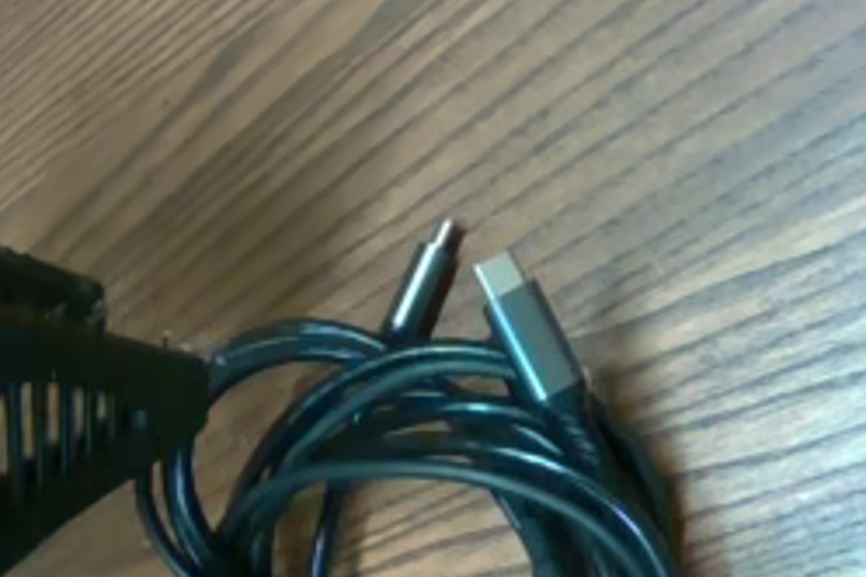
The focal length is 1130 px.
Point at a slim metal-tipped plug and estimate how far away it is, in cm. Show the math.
Location: (523, 318)
Edges: (490, 257), (562, 400)
Size in the image = √((562 − 490)² + (400 − 257)²) = 160 px
Physical size ≈ 3.4 cm
Depth = focal length × physical size / size in the image = 1130 × 3.4 / 160 = 24.0 cm
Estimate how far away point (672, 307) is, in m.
0.238
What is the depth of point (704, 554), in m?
0.230
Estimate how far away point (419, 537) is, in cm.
26.6
